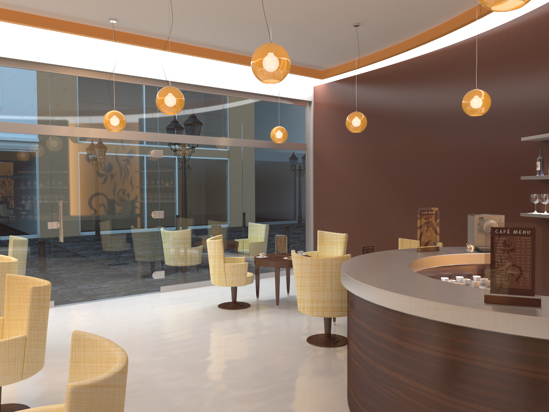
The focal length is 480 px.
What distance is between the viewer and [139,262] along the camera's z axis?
302 inches

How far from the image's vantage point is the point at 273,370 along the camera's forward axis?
175 inches

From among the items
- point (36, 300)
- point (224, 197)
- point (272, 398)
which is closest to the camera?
point (36, 300)

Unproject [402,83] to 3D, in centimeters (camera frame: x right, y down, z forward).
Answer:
(211, -200, 781)

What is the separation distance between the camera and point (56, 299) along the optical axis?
6944 mm

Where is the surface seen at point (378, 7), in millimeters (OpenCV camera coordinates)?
(1320, -2520, 6048)

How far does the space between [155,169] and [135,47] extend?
1902mm

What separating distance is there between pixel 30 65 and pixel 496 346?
22.3ft

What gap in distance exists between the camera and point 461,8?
6.10 metres

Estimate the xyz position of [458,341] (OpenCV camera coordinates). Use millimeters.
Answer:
(944, 694, 2436)

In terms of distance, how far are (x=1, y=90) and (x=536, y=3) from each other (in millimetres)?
6911

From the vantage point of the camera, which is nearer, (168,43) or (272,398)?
(272,398)

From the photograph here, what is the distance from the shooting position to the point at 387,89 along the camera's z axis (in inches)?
319

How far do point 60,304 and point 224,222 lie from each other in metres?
2.99

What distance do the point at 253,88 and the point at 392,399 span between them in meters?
6.94

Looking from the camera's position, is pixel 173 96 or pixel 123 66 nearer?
pixel 173 96

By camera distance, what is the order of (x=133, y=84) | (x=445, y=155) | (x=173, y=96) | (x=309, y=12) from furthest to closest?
1. (x=133, y=84)
2. (x=445, y=155)
3. (x=309, y=12)
4. (x=173, y=96)

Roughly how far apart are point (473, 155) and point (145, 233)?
511 centimetres

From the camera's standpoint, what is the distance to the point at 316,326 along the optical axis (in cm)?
589

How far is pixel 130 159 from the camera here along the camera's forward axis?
7553 millimetres

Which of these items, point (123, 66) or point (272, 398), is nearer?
point (272, 398)

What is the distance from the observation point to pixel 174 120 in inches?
315

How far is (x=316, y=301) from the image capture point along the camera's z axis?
16.4ft
